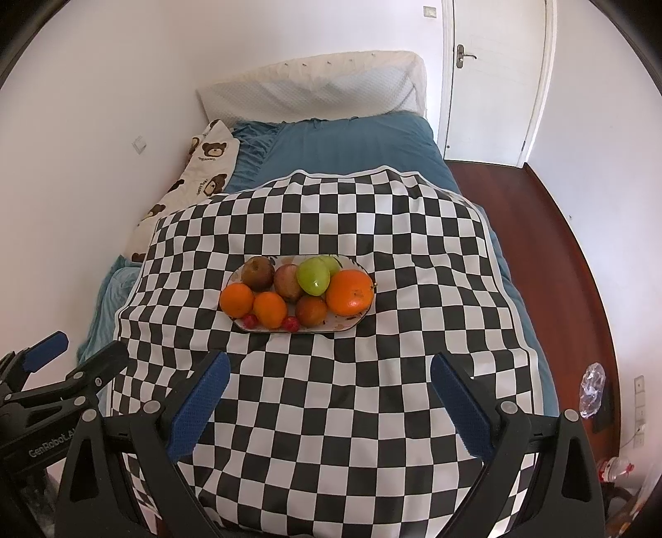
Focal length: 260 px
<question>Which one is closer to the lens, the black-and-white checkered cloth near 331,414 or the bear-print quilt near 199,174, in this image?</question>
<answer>The black-and-white checkered cloth.</answer>
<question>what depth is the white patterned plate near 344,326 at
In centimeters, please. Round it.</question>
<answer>That's 43 cm.</answer>
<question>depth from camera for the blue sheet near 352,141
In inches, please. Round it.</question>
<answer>Approximately 49 in.</answer>
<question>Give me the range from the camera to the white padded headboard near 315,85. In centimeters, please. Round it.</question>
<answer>The white padded headboard near 315,85 sits about 128 cm away.</answer>
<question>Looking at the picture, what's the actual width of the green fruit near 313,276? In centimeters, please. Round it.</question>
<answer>That'd be about 6 cm.</answer>
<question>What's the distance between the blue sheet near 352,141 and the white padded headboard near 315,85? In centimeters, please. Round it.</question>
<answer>They're about 53 cm apart.</answer>
